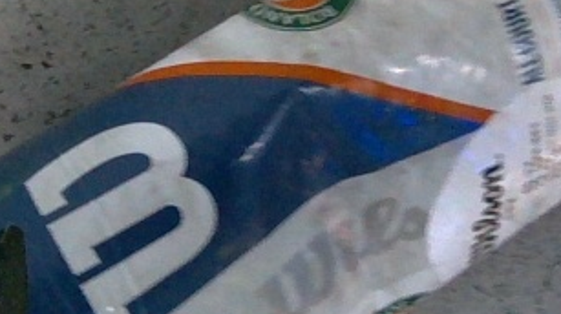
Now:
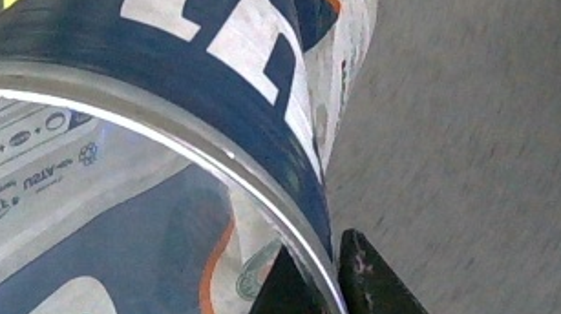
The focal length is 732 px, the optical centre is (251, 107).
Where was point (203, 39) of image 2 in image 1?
moved
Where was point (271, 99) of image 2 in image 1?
moved
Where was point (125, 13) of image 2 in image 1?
moved
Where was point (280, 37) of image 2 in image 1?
moved
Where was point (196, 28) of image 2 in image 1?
moved
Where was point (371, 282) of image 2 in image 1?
on the gripper
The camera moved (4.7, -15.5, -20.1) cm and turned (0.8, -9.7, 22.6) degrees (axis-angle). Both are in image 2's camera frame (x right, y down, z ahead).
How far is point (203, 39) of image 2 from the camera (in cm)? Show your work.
In image 1: it moved, so can't triangulate
Depth: about 9.5 cm
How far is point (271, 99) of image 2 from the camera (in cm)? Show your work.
In image 1: it moved, so can't triangulate
Depth: about 9.5 cm
